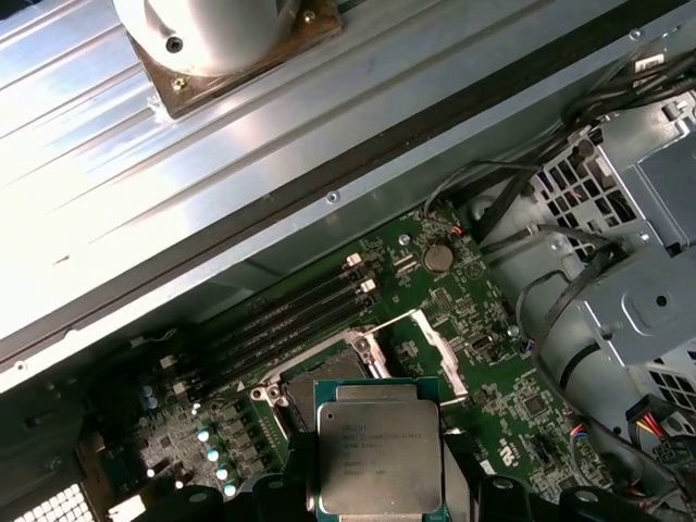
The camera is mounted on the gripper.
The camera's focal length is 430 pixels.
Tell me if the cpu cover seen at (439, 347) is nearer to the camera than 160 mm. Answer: No
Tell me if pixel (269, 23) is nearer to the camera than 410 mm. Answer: Yes
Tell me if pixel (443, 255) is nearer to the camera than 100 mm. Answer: No
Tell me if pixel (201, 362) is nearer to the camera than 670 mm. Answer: Yes
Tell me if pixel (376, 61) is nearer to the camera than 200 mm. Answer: No
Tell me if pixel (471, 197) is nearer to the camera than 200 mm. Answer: No
